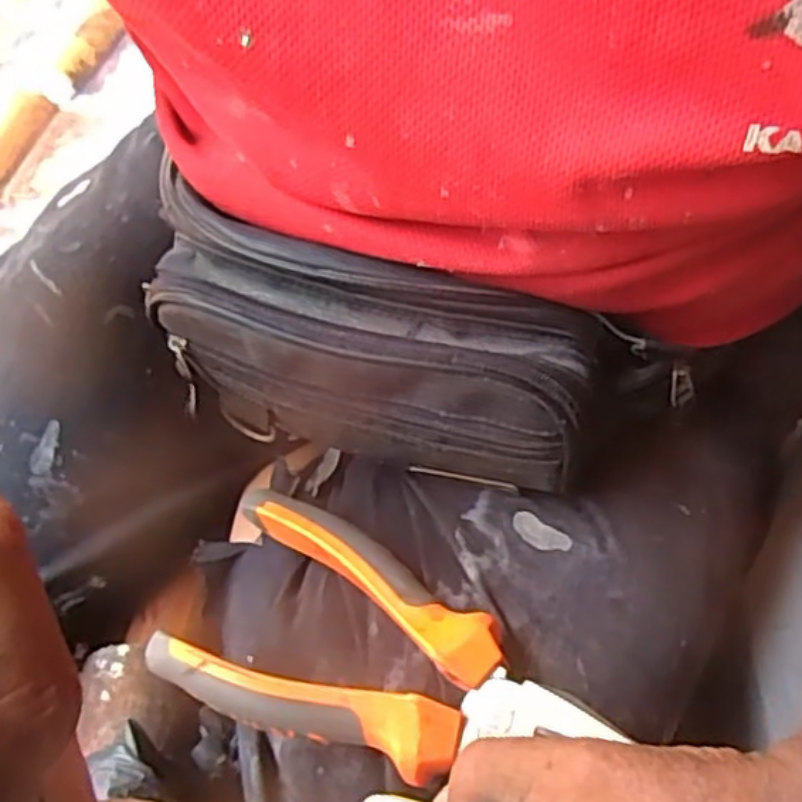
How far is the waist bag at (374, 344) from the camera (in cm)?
33.5
